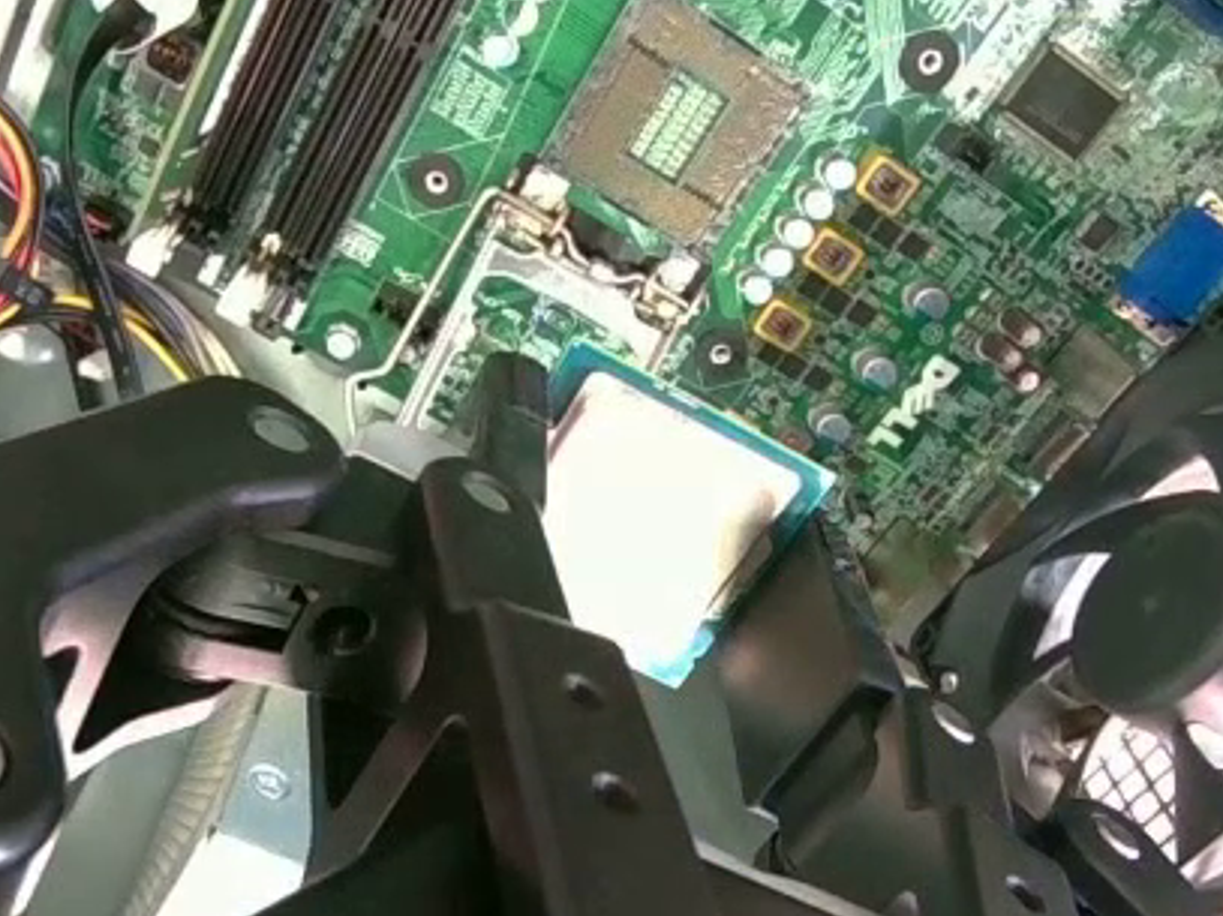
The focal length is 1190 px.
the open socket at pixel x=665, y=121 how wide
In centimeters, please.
4.1
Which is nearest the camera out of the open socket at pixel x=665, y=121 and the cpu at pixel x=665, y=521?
cpu
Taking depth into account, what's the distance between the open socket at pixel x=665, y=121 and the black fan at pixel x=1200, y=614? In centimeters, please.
14.3
